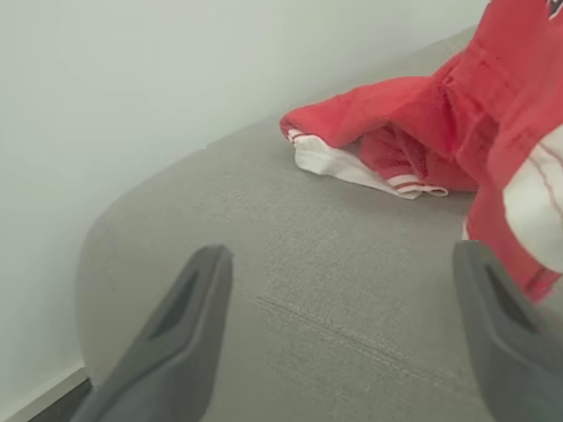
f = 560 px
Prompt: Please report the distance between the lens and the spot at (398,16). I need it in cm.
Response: about 113.1 cm

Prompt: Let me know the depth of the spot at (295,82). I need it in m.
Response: about 0.935 m

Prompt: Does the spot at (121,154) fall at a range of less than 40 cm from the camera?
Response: no

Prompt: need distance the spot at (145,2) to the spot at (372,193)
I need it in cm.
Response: about 38.4 cm

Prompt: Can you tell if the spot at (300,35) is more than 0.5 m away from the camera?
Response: yes

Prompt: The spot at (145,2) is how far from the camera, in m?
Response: about 0.665 m

